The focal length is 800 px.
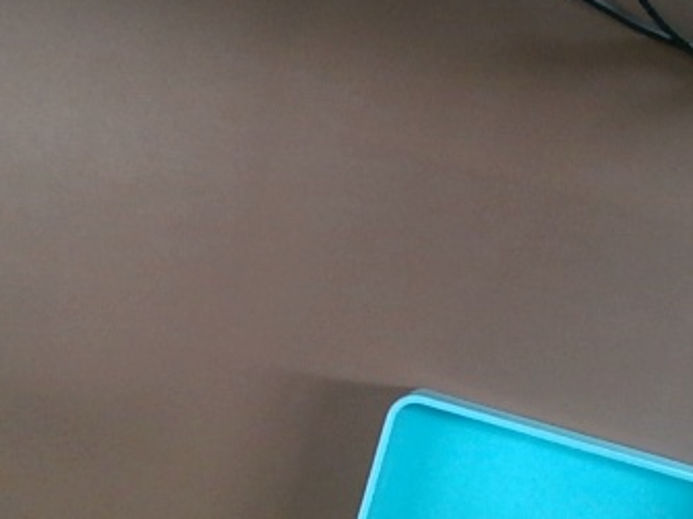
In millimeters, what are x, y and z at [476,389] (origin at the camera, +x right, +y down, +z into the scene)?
(82, 82, 504)

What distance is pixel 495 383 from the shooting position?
0.503 metres

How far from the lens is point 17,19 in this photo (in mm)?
535

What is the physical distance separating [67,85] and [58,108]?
0.053ft

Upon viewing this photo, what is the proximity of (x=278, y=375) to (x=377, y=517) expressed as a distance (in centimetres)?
11.0

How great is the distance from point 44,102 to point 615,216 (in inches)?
14.90

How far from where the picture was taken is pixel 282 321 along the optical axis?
1.686ft

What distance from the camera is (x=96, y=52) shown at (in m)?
0.530

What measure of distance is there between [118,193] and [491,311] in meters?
0.253

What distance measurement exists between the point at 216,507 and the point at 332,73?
0.950 feet

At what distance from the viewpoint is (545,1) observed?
51.1 centimetres

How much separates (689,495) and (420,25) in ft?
1.109

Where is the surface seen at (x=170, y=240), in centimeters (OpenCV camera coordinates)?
(-11.5, -1.2, 52.1)

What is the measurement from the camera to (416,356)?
0.507 m

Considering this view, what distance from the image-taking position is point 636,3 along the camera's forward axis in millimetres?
506

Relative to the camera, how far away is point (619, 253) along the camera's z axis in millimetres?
502

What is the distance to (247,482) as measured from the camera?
1.675 ft

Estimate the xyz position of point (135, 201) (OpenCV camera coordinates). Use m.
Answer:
(-0.138, -0.038, 0.524)
